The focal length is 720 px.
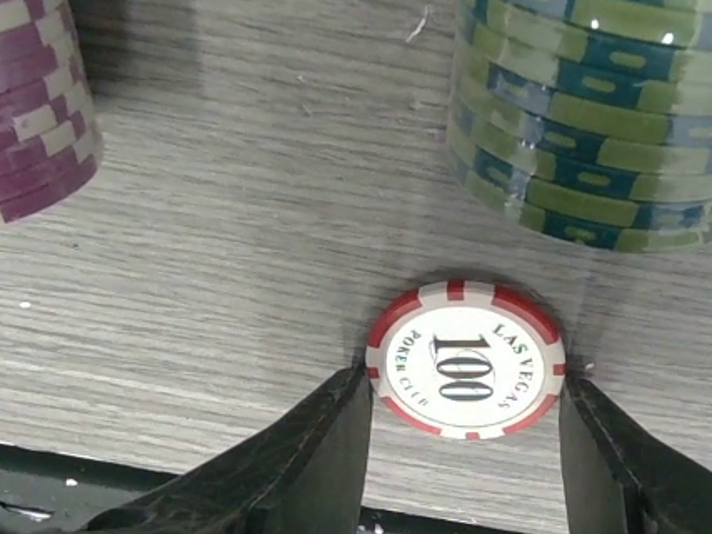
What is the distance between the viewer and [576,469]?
114 mm

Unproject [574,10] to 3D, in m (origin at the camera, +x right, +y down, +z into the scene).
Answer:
(0.021, -0.025, 0.068)

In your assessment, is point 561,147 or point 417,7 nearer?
point 561,147

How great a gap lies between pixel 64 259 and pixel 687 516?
123mm

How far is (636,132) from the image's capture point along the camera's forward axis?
0.071 m

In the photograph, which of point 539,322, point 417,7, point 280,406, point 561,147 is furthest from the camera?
point 280,406

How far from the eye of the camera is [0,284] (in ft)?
0.516

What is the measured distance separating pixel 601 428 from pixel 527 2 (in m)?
0.064

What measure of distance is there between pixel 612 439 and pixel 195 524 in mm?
58

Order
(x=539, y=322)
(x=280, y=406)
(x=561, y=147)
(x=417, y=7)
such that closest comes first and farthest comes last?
1. (x=561, y=147)
2. (x=417, y=7)
3. (x=539, y=322)
4. (x=280, y=406)

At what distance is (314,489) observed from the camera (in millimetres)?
95

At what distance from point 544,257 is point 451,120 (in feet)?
0.152

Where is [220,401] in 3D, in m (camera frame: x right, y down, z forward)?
(-0.029, 0.030, 0.165)

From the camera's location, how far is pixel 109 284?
15.2 centimetres

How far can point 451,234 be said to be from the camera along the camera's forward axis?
0.129 metres

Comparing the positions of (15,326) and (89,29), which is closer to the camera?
(89,29)

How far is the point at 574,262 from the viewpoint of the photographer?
12.7cm

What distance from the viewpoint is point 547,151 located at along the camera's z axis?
7.6 centimetres

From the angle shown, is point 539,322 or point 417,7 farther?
point 539,322

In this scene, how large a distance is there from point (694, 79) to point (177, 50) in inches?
3.21

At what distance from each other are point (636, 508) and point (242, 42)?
88mm

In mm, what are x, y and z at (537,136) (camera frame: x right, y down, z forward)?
(20, -14, 76)

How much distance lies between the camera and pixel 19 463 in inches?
7.57
